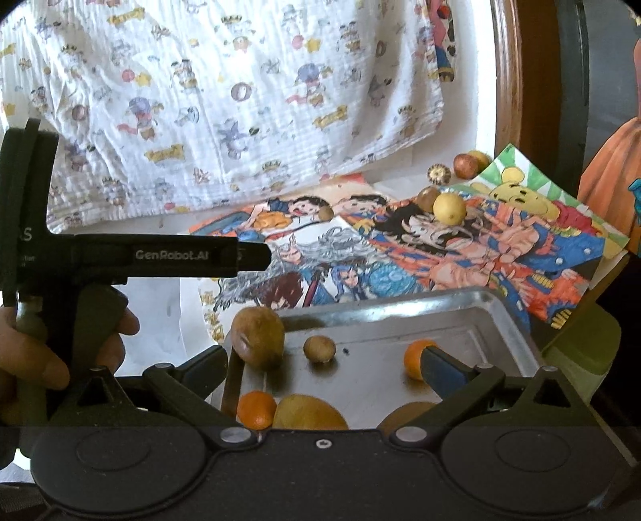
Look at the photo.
What would you say the width of the small brown fruit near (319,348) is? 30 millimetres
Tell me the distance between the camera and the orange near (412,353). 242 millimetres
Distance, the orange near (412,353) to the small brown fruit near (319,348)? 83 millimetres
